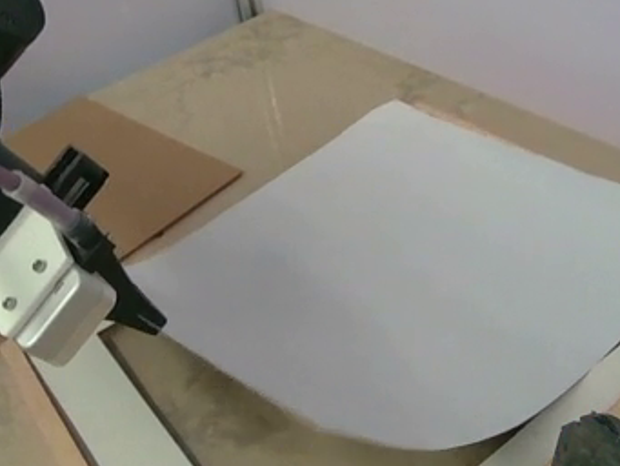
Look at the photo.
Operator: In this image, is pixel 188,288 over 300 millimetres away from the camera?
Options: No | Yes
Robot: Yes
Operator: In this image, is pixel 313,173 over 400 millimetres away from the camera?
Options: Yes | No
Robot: Yes
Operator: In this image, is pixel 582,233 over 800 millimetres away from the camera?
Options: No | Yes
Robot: No
